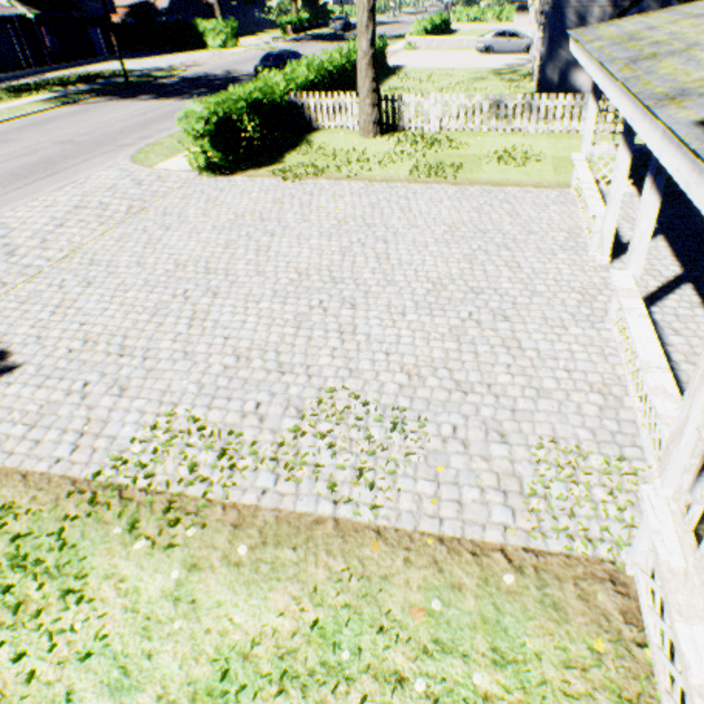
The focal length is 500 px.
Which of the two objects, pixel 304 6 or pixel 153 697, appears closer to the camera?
pixel 153 697

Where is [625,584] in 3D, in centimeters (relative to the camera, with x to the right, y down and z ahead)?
(241, 202, 428)

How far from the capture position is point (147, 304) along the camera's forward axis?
8.83 meters

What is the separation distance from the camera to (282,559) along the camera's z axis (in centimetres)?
487

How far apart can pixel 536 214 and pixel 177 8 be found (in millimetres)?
54533

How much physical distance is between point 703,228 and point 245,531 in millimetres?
10431

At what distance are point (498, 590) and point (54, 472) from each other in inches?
193

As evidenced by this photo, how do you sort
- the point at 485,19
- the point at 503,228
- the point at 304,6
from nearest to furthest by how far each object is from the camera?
the point at 503,228 → the point at 485,19 → the point at 304,6

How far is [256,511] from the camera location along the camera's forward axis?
17.4 feet

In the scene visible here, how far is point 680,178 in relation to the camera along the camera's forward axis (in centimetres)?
339

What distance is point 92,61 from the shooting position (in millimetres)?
40864

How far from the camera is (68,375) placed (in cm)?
743

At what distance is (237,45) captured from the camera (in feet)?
148

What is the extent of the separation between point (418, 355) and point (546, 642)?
12.6 ft

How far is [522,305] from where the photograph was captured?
25.7 ft

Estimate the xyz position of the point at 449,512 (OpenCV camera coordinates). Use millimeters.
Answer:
(1001, 1592, 5031)

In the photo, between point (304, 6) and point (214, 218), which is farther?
point (304, 6)

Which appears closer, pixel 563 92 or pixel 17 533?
pixel 17 533

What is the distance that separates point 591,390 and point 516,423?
1.21 m

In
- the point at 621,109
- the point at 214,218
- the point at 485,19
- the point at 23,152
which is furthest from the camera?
the point at 485,19

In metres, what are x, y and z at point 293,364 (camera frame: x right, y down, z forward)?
(-0.79, 0.14, 7.16)

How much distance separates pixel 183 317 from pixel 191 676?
5.40 metres

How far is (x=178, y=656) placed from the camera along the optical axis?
14.2 ft
